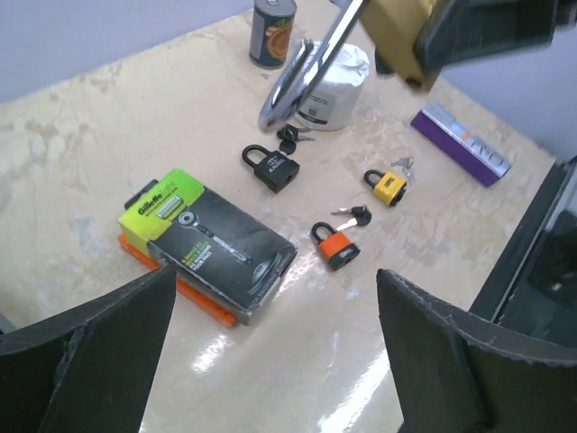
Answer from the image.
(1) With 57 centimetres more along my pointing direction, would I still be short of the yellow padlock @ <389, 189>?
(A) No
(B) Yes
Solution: (A) No
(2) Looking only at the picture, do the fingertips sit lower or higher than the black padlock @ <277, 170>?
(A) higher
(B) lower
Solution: (B) lower
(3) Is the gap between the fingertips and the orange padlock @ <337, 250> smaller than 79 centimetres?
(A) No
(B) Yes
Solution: (B) Yes
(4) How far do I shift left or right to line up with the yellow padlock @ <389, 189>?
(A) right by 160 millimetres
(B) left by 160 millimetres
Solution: (A) right by 160 millimetres
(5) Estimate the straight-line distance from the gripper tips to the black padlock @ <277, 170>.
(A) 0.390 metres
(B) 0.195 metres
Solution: (A) 0.390 metres
